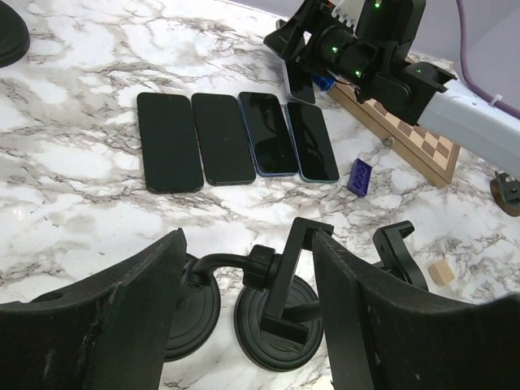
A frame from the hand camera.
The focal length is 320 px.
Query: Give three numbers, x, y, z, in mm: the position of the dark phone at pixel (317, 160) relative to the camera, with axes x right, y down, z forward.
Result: (87, -61, 502)
